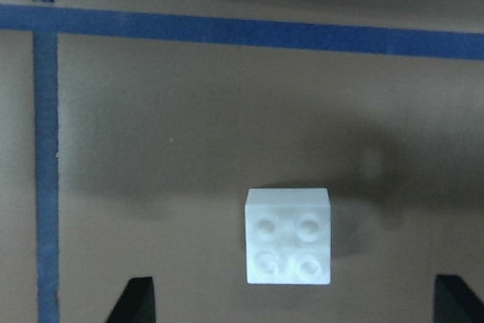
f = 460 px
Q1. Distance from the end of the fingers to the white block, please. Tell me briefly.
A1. Around 0.022 m to the white block.

